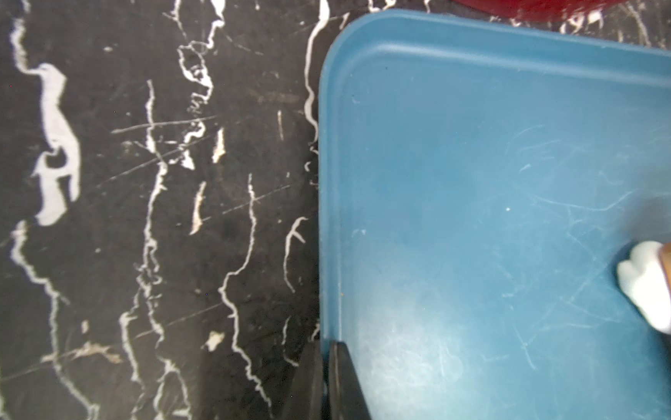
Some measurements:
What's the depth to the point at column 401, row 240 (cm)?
11.0 cm, roughly.
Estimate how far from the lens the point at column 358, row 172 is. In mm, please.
About 109 mm from the camera.
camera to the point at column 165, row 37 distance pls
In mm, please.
Maybe 96 mm.
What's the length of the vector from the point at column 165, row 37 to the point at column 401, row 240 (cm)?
11.9 cm
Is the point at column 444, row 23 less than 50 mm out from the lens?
no
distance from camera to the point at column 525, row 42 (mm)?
I'd estimate 124 mm.
